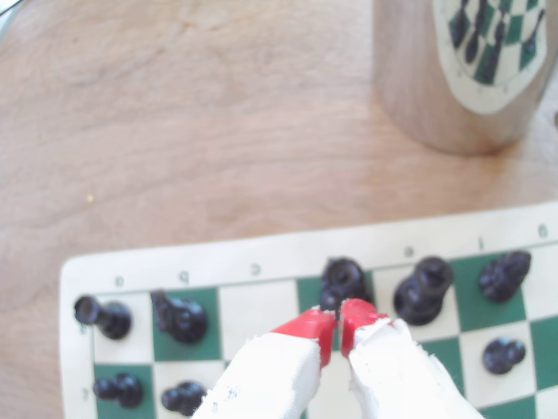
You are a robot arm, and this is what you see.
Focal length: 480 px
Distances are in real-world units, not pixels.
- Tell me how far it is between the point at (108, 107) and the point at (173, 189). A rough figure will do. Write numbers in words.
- Eighty-five millimetres
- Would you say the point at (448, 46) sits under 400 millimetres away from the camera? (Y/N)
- Y
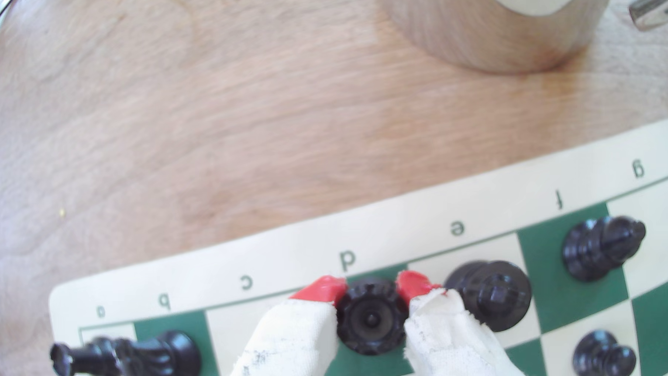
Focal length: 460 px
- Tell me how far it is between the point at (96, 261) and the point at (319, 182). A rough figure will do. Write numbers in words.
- One hundred ten millimetres
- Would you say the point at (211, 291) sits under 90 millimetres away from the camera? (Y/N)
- N
